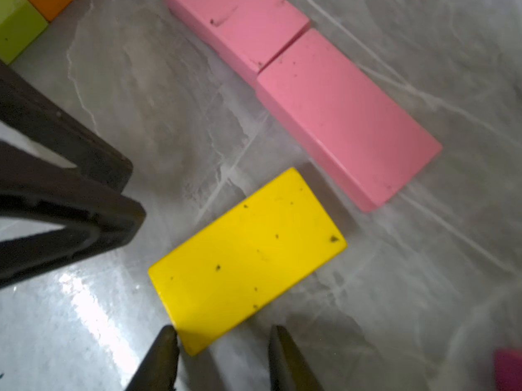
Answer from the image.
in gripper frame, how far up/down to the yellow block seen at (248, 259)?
up 0.027 m
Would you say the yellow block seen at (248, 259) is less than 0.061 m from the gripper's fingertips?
yes
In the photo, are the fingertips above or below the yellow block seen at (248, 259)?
below
